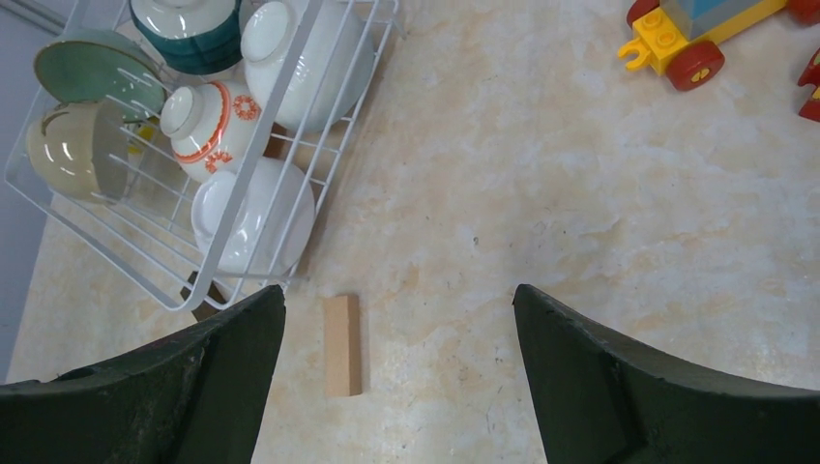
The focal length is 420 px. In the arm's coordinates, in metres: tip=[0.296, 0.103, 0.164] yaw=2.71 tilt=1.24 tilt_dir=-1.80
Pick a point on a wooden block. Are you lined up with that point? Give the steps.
Wooden block: at (342, 343)
Going straight down, the gripper lands at: (515, 328)
Offset right in the image ≈ -0.130 m
Offset up in the image ≈ -0.007 m
Image right, in the arm's axes = (cos(yaw), sin(yaw)) = (cos(2.71), sin(2.71)) = (-0.908, 0.418)
Image up, in the arm's axes = (-sin(yaw), cos(yaw)) = (-0.418, -0.908)
Move = offset right × image right + offset up × image up = -0.130 × (-0.908, 0.418) + (-0.007) × (-0.418, -0.908) = (0.121, -0.048) m
Target = tip + move = (0.296, 0.103) + (0.121, -0.048) = (0.417, 0.055) m
Length of the move = √(0.121² + (-0.048)²) = 0.130 m
Lined up (within 0.02 m)? 0.130 ≥ 0.02, so no
